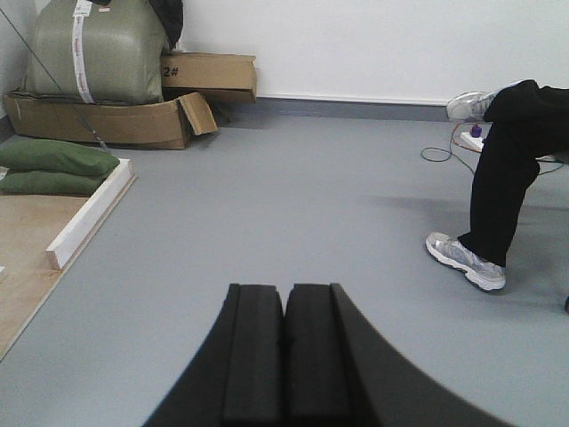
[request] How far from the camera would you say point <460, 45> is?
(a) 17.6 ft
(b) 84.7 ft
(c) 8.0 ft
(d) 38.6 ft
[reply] c
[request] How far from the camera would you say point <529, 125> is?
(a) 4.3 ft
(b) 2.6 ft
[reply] a
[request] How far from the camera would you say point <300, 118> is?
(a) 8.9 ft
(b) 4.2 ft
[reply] a
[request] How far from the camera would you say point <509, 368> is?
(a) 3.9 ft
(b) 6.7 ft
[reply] a
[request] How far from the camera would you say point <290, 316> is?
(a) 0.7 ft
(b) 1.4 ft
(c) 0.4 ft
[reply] c
